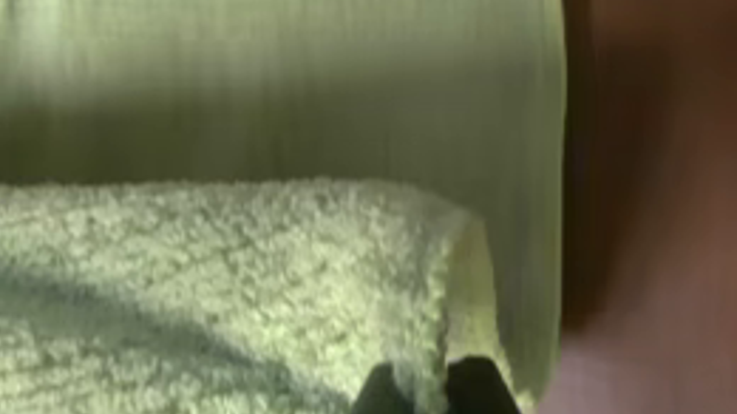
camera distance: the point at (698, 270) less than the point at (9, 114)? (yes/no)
Yes.

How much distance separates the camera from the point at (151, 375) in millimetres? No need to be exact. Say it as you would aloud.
One hundred fifty-five millimetres.

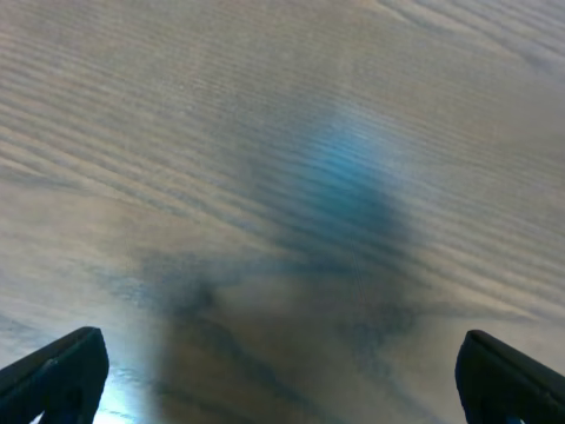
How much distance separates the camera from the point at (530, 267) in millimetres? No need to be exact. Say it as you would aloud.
Two hundred fourteen millimetres.

